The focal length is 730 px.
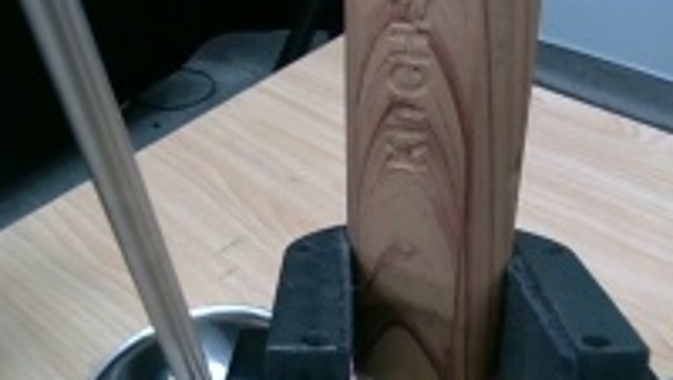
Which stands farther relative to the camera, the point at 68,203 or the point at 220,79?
the point at 220,79

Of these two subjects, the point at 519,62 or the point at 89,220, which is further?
the point at 89,220

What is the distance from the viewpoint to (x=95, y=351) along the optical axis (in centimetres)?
43.0

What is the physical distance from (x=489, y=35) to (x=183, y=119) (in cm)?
172.7

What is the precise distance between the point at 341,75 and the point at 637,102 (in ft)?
3.708

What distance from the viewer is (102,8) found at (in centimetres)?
157.6

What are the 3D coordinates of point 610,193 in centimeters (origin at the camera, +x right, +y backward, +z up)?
(18.3, -48.4, -0.2)

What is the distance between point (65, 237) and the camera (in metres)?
0.519

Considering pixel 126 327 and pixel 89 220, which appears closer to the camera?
pixel 126 327

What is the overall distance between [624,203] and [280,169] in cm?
24.3

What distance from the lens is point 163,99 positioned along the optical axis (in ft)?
6.087

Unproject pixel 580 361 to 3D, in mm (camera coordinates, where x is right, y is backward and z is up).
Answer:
(24, -71, -17)

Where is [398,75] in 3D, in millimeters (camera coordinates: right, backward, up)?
(7, -87, 13)

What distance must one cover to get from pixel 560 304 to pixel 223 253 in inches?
16.42

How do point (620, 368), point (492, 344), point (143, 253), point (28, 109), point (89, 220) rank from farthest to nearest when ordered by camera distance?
point (28, 109) → point (89, 220) → point (143, 253) → point (492, 344) → point (620, 368)

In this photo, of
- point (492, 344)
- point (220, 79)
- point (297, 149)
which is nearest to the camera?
point (492, 344)

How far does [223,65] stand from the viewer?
1937mm

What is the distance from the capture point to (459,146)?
0.087 meters

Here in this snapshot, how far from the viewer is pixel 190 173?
561 mm

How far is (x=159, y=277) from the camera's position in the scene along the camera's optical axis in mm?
318

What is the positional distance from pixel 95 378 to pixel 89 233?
5.46 inches

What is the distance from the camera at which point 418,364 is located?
0.095m

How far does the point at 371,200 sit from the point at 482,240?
1.5 cm
